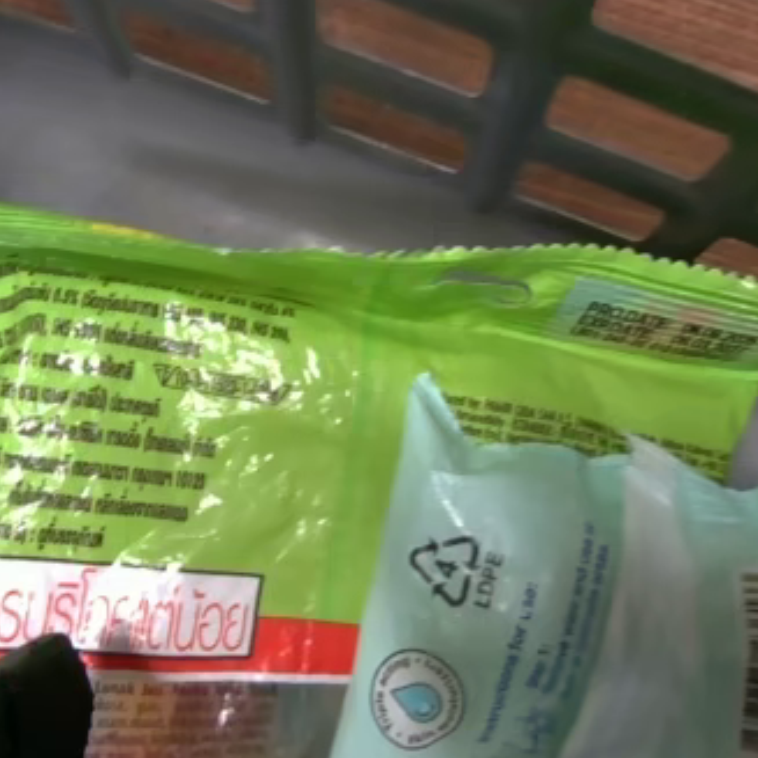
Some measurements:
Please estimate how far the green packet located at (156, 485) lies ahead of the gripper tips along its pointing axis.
About 1.5 centimetres
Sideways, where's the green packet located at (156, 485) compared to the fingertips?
Left by 4.0 centimetres
